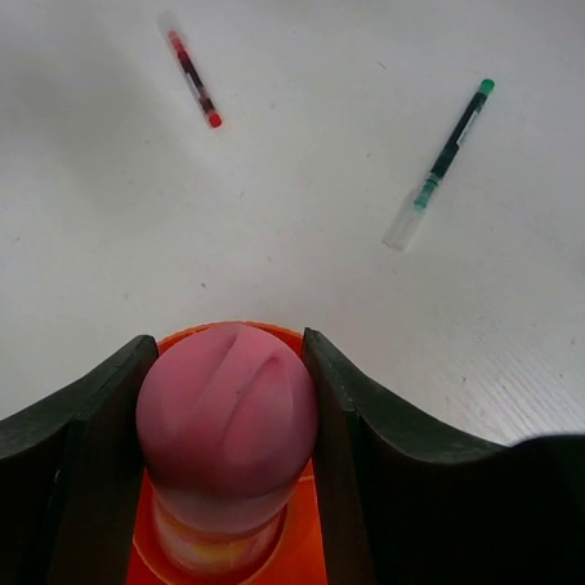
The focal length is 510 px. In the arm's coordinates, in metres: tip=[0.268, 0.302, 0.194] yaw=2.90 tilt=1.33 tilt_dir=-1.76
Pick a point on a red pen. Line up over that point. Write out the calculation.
Red pen: pixel (178, 47)
Spot straight below the gripper: (230, 344)
Offset right in the image ~ -0.086 m
Offset up in the image ~ 0.325 m
Image right, in the arm's axes = (cos(yaw), sin(yaw)) = (cos(2.90), sin(2.90)) = (-0.971, 0.239)
Image up, in the arm's axes = (-sin(yaw), cos(yaw)) = (-0.239, -0.971)
Move = offset right * image right + offset up * image up = -0.086 * (-0.971, 0.239) + 0.325 * (-0.239, -0.971) = (0.006, -0.336) m
Goal = tip + move = (0.268, 0.302) + (0.006, -0.336) = (0.274, -0.034) m
Distance to move = sqrt(0.006**2 + (-0.336)**2) = 0.336 m
Lined up before the move (within 0.02 m)? 0.336 >= 0.02, so no
